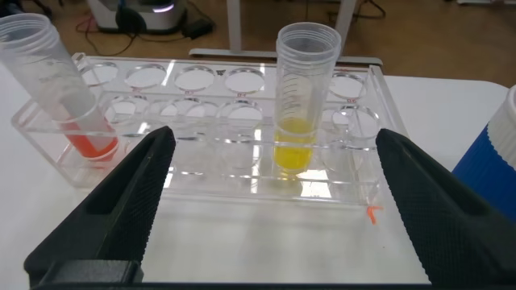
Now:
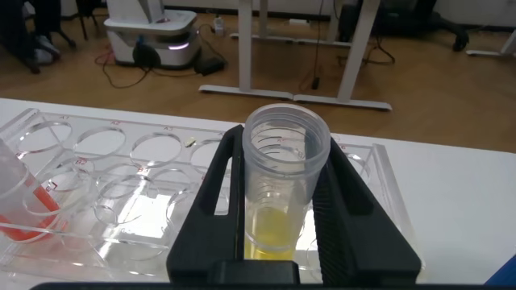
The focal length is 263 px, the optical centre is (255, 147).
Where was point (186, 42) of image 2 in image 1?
[171, 3]
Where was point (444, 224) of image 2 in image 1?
[426, 137]
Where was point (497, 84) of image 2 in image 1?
[485, 33]
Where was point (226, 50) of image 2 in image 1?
[213, 11]
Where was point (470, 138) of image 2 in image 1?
hidden
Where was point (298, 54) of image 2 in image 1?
[287, 12]
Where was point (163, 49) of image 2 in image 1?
[147, 12]
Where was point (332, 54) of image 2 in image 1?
[322, 10]
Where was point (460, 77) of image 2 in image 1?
[450, 29]
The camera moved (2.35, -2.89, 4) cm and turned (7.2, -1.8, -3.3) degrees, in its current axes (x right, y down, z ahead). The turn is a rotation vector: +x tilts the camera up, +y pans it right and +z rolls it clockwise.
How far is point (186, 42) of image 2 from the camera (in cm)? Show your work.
Same point in image 1: (171, 3)
Lens distortion: small
Corrected for the turn = (171, 3) rotated by (-7.2, 1.8, 3.3) degrees = (192, 40)
Disparity in x = 192 − 186 = 6 px, too small to triangulate
Depth by eye ≈ 181.4 cm
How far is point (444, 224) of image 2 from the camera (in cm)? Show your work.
Same point in image 1: (426, 137)
Lens distortion: small
Corrected for the turn = (426, 137) rotated by (-7.2, 1.8, 3.3) degrees = (438, 181)
Disparity in y = 181 − 224 = -43 px
Pixels from centre = 181 − 147 = 34 px
Depth = (focal length × move down − pixels from centre × move ahead) / disparity = (263 × (-2.89) − 34 × 4) / (-43) = (-760.07 − 136) / (-43) = -896.07 / (-43) = 20.8 cm
